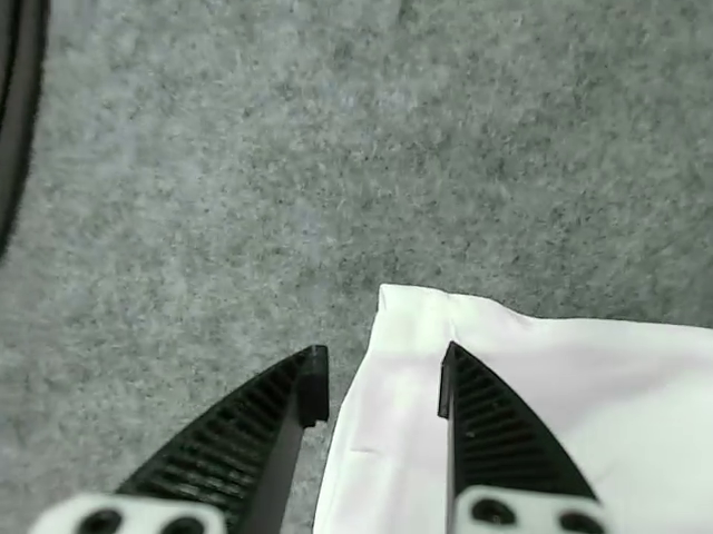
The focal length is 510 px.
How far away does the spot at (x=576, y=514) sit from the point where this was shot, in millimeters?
72 mm
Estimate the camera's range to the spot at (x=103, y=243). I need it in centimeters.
14.0 cm
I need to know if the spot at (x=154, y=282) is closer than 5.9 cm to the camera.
No
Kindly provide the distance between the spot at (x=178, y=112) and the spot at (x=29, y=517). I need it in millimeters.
137 mm
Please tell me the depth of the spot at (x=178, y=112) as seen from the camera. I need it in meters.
0.132 m
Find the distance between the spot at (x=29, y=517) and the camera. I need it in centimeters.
16.1 cm
